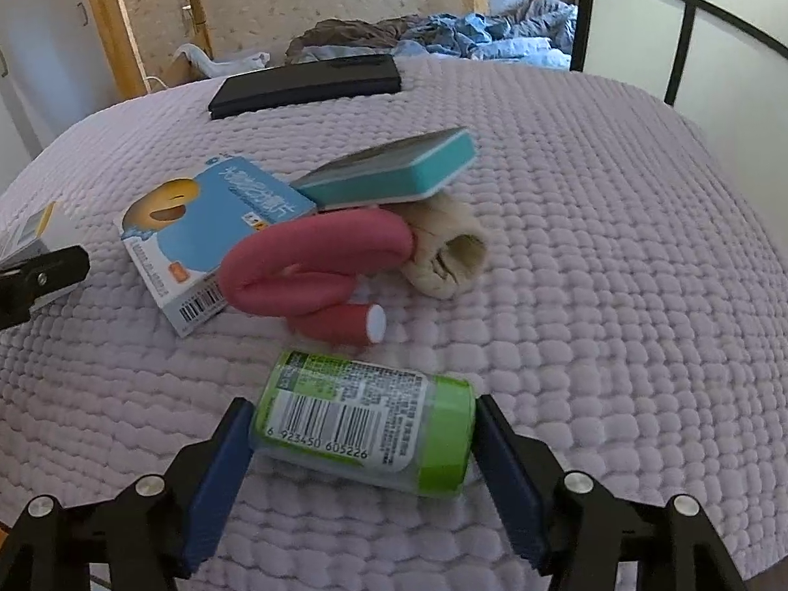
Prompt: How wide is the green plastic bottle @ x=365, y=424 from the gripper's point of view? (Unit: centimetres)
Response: Around 3.2 cm across.

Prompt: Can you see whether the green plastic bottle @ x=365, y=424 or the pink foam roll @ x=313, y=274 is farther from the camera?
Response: The pink foam roll, by depth.

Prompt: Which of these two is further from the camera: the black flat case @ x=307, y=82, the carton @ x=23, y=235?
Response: The black flat case is the farther one.

